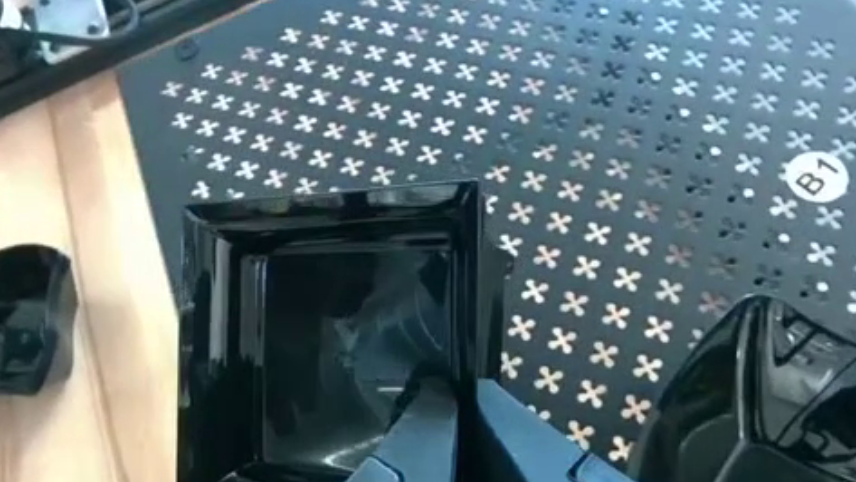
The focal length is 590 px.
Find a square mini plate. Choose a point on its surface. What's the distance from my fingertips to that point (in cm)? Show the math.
Where the fingertips would meet: pixel (474, 413), depth ≈ 10.9 cm
Square mini plate: pixel (330, 298), depth ≈ 13.6 cm
Forward = object depth - fingertip depth = 13.6 - 10.9 = 2.7 cm
Right of the fingertips ≈ -3.1 cm
Down from the fingertips ≈ -2.2 cm
Total distance = √(forward² + right² + down²) = √(2.7² + (-3.1)² + (-2.2)²) = 4.7 cm
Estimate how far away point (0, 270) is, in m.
0.341
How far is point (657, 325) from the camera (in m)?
0.154
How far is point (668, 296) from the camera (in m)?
0.156
